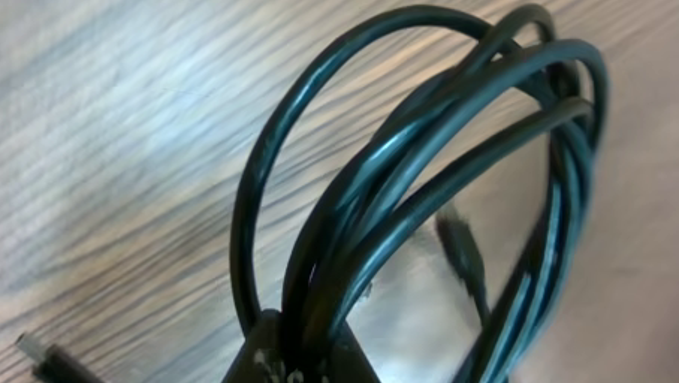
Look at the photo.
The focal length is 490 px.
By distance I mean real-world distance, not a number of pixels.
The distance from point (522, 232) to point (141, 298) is 22.7 cm.
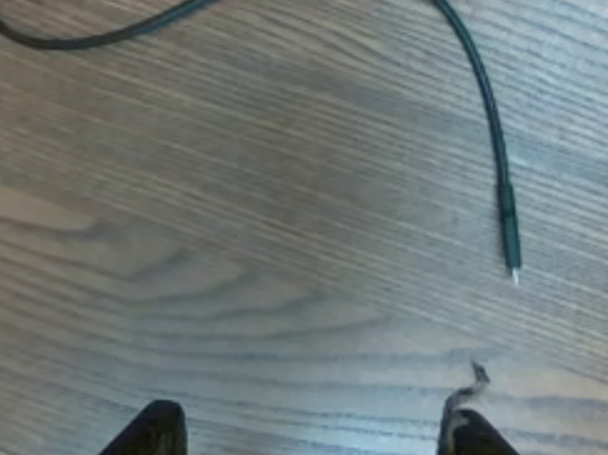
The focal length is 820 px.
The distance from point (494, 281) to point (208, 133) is 13.8 cm.
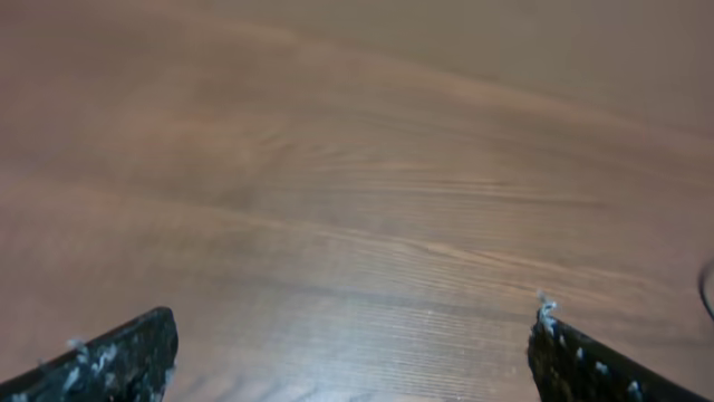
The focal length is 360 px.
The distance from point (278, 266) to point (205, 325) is 8.4 cm.
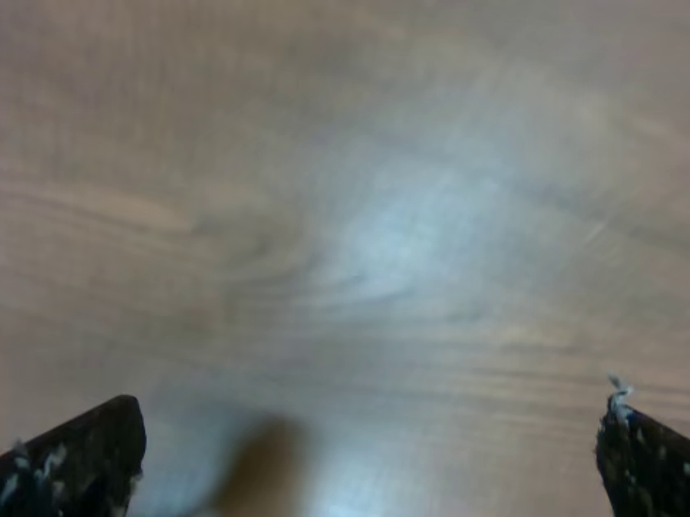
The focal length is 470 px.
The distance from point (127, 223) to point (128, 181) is 2.5 cm.
